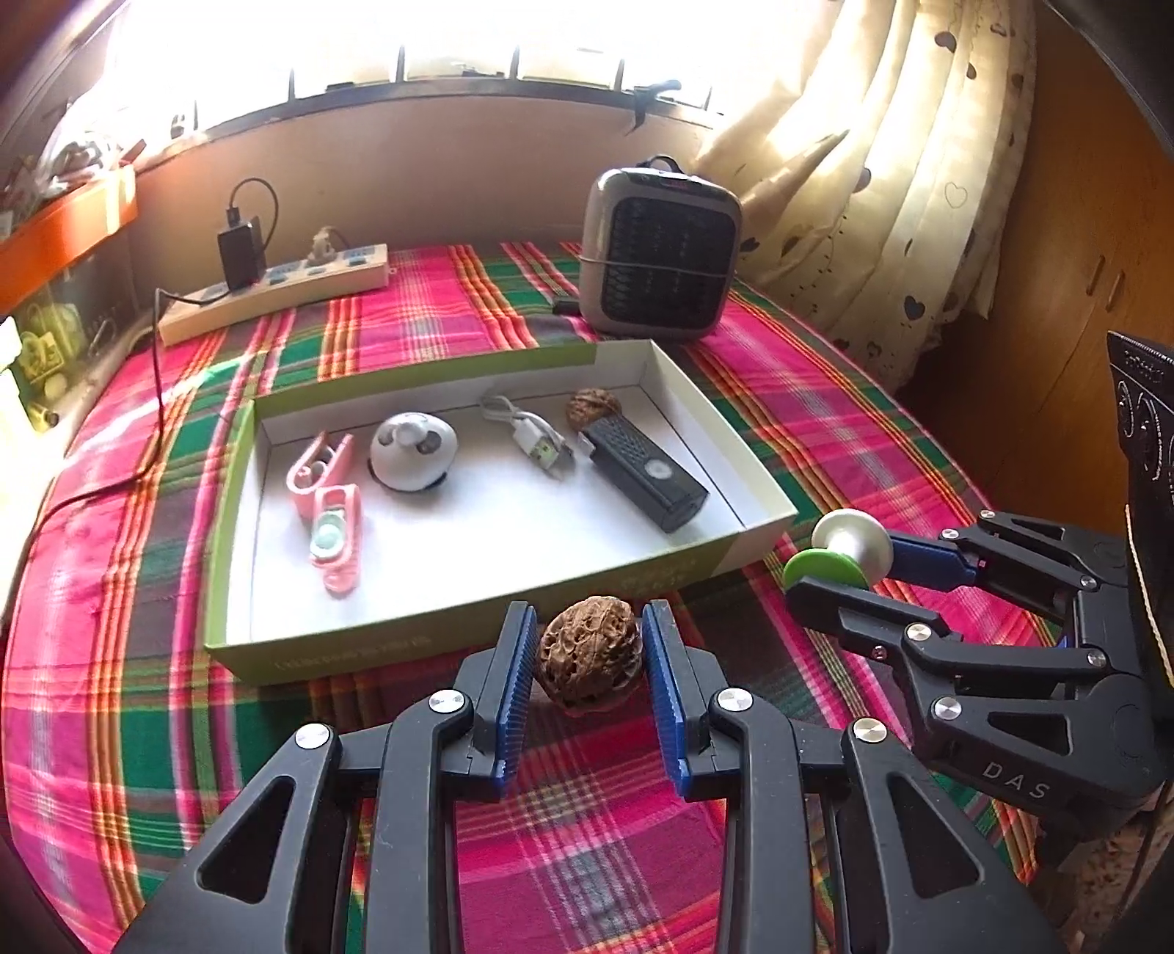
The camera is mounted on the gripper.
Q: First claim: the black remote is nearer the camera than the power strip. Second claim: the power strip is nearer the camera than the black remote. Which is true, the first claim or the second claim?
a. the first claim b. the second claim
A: a. the first claim
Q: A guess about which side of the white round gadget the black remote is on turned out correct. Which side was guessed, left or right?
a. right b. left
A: a. right
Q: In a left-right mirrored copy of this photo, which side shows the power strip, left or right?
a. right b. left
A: a. right
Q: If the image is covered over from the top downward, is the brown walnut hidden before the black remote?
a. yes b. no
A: b. no
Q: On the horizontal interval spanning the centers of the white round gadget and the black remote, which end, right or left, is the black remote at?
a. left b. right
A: b. right
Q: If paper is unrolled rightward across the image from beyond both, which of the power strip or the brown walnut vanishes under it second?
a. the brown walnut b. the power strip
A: a. the brown walnut
